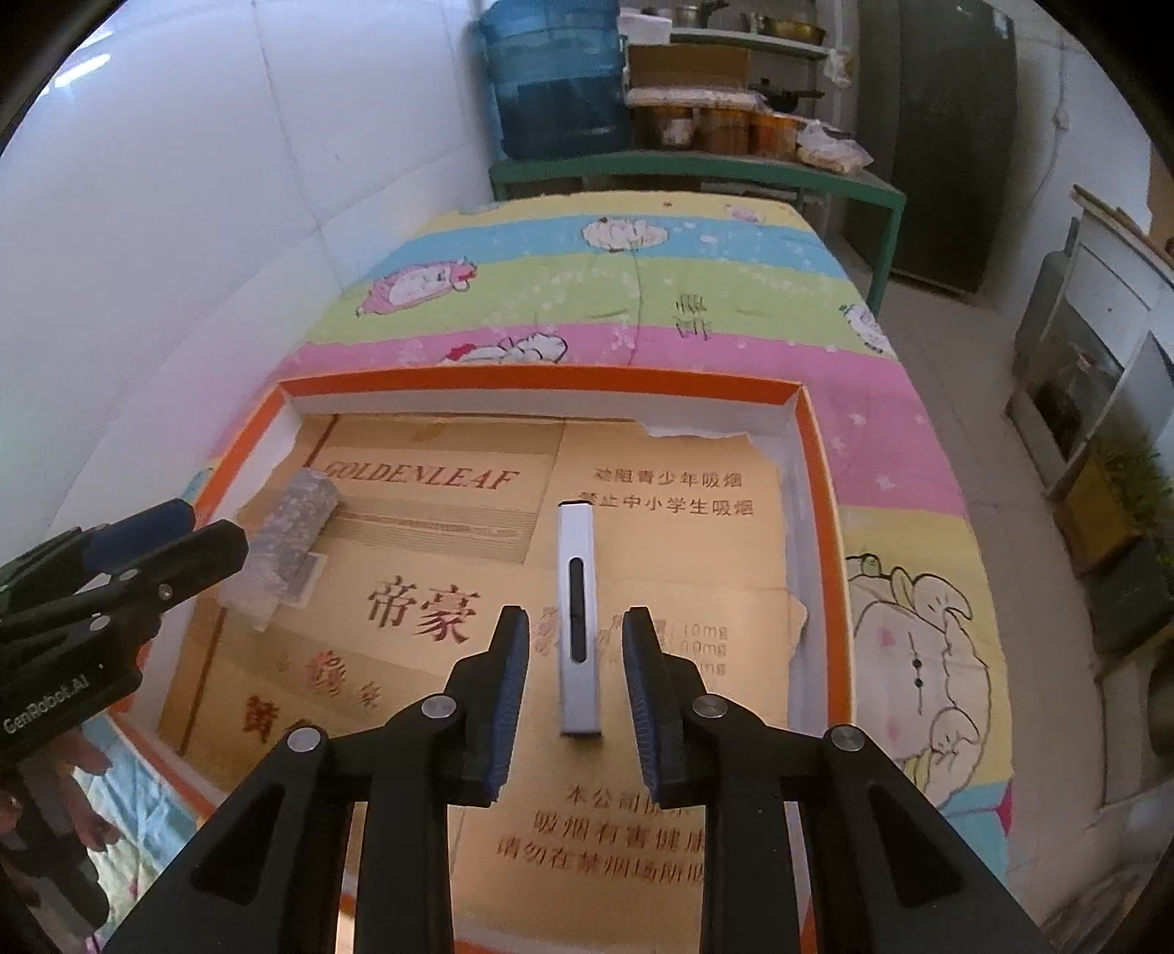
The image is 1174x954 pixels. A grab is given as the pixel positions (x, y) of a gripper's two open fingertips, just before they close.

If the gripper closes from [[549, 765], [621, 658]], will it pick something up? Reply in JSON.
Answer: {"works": false, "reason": "finger_hits_object"}

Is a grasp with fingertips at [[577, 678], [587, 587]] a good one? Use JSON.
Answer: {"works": false, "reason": "too_narrow"}

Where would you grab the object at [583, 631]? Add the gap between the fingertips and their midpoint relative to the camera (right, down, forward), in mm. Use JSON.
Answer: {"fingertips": [[533, 633], [632, 628]], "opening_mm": 34, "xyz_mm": [1, 44, 152]}

